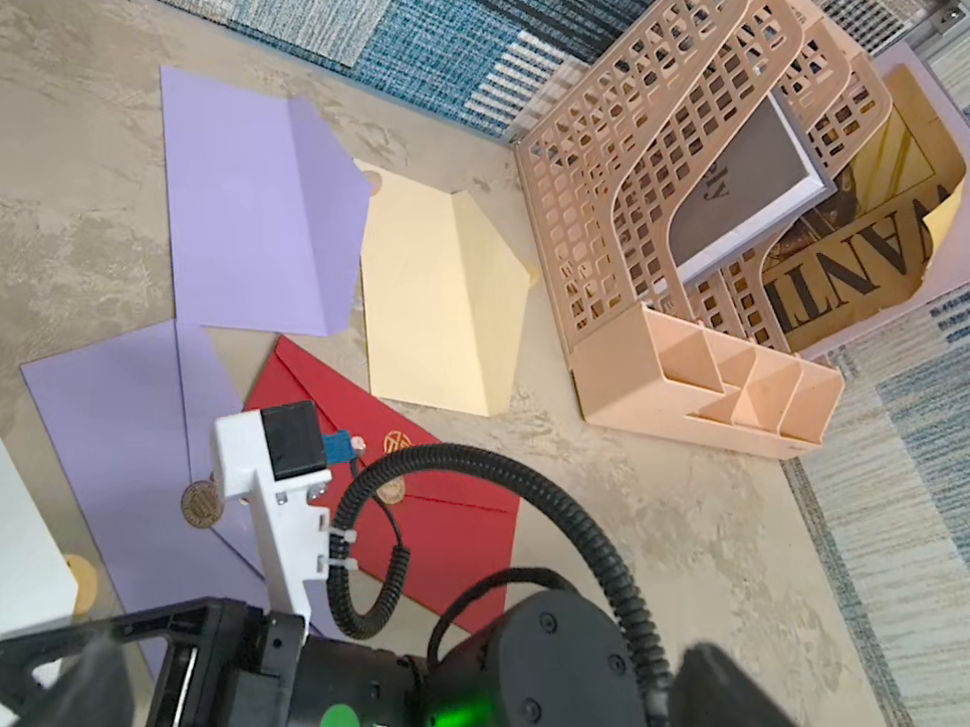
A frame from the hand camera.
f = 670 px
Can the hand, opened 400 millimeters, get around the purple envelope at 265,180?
Yes.
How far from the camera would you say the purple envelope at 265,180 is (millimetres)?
About 535 millimeters.
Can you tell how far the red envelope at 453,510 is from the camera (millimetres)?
Depth: 478 millimeters.
